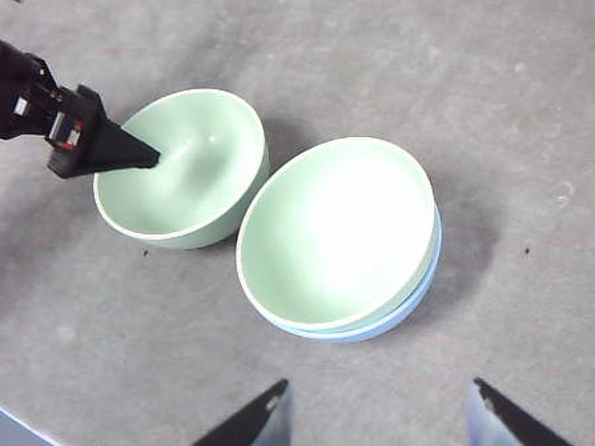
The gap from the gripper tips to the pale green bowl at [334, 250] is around 30.5 centimeters.
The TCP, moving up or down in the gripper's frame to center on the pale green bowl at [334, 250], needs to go 6.5 centimeters down.
